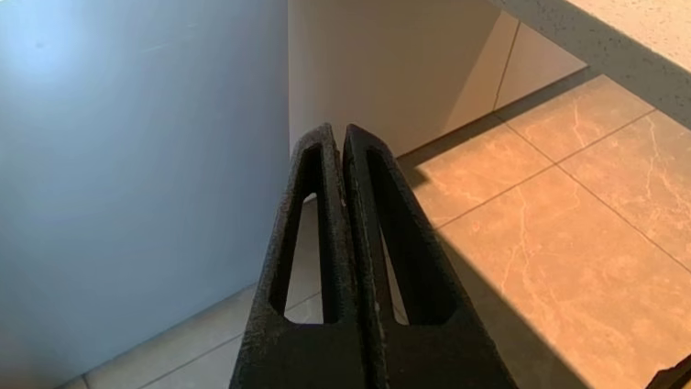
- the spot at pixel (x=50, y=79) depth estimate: 66.7 cm
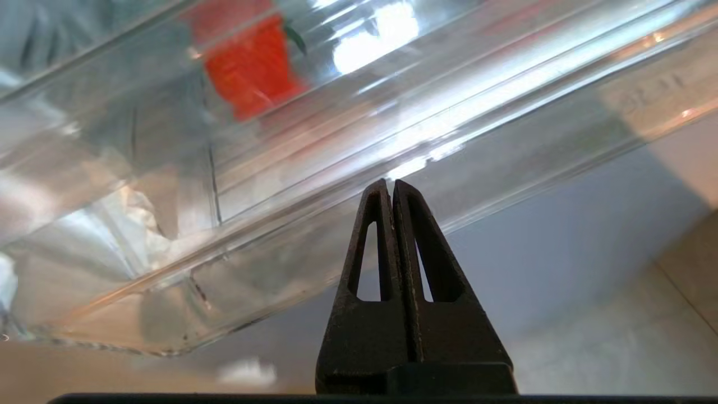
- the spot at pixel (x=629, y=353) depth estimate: 82.1 cm
